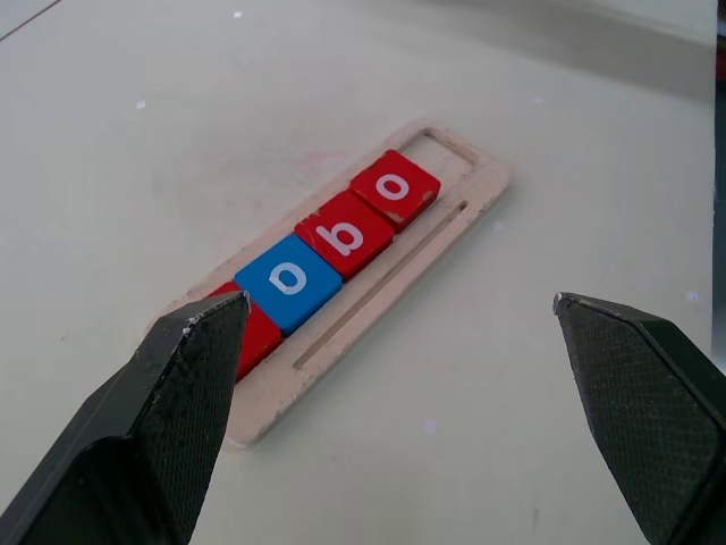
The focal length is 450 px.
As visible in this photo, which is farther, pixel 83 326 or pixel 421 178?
pixel 421 178

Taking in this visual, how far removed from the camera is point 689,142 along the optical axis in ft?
0.79

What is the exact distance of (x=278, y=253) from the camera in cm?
18.1

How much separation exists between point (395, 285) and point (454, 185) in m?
0.06

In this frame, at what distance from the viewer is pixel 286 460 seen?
0.15 metres

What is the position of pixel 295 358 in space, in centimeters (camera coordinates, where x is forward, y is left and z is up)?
(16.3, 2.5, -3.1)

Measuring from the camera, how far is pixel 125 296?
17.6 cm

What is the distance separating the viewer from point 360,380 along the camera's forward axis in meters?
0.16

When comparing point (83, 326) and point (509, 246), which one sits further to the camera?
point (509, 246)

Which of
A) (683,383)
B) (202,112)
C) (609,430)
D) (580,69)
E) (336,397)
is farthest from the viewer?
(580,69)

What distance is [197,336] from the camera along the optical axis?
2.95 inches

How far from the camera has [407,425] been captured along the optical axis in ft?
0.51

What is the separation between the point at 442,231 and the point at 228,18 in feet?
0.64

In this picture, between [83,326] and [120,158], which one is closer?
[83,326]

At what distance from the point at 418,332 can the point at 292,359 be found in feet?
0.16

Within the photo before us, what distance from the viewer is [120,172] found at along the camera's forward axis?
0.21m

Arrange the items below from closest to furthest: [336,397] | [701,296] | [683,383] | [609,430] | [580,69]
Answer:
[683,383] → [609,430] → [336,397] → [701,296] → [580,69]

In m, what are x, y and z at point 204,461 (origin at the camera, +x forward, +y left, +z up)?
(0.075, 0.027, -0.032)

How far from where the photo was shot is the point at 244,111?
23.3cm

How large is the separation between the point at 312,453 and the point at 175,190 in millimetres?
133

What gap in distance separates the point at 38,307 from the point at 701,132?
0.34 meters

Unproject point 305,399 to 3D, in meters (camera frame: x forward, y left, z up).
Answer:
(0.157, 0.020, -0.044)

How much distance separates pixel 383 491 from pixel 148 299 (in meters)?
0.11
